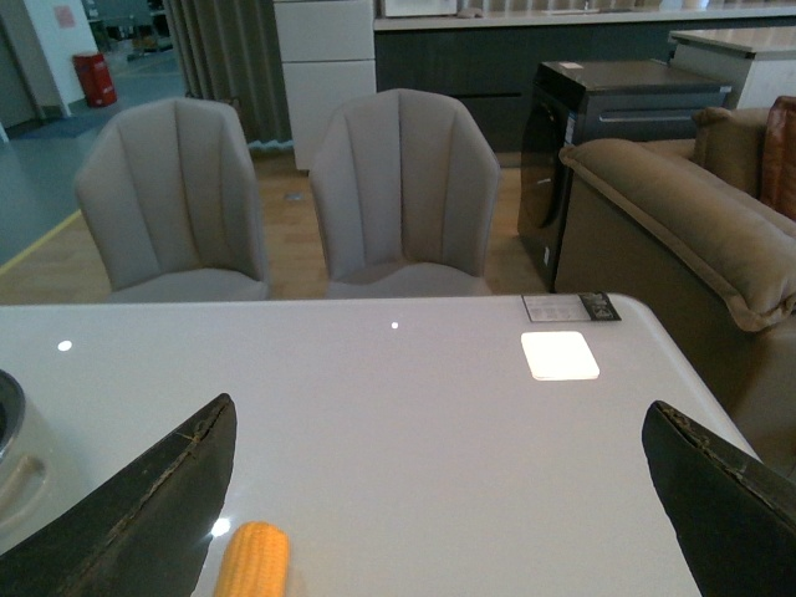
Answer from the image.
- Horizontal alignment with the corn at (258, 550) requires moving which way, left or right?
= left
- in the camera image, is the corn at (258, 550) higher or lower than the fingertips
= lower
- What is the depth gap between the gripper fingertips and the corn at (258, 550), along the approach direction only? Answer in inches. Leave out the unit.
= 6.3
